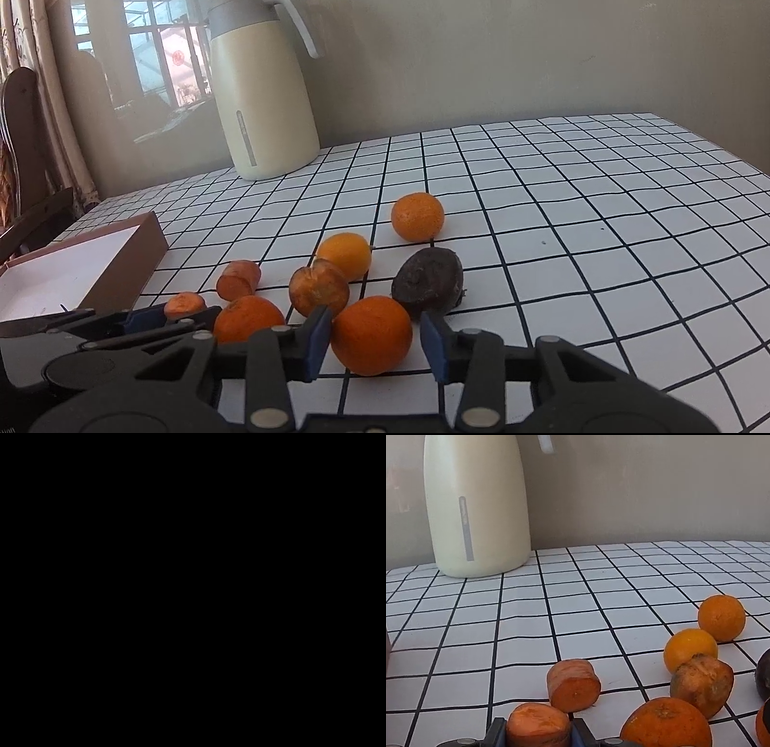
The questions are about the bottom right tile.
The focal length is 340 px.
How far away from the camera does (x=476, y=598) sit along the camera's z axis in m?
0.352

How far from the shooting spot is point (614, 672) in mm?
221

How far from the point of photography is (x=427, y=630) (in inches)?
11.33

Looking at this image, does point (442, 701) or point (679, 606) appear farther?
point (679, 606)

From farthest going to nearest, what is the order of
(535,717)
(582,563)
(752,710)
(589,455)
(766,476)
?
(766,476)
(589,455)
(582,563)
(752,710)
(535,717)

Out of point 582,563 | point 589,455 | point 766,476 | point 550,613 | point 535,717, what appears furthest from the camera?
point 766,476

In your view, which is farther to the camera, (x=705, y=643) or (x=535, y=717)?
(x=705, y=643)

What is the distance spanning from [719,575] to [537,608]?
0.236 metres

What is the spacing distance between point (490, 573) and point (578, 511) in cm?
20.1

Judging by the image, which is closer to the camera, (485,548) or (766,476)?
(485,548)

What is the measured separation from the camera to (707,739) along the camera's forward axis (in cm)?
12.8

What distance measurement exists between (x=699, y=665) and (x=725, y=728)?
0.040 m

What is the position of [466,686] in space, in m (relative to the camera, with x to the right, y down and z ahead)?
(-0.073, 0.062, 0.209)

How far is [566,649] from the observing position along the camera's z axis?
0.252 m

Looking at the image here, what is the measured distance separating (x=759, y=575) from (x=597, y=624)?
26.4 cm

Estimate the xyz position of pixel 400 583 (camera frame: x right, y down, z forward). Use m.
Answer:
(-0.238, -0.017, 0.418)

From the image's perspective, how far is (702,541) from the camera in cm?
56.1

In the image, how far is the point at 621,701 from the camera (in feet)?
0.633

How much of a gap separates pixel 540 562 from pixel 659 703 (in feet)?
1.119

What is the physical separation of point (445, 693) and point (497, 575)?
0.238 meters

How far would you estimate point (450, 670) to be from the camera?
0.228m

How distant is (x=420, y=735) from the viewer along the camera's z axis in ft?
0.538

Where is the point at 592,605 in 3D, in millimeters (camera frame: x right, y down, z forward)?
(14, 13, 327)
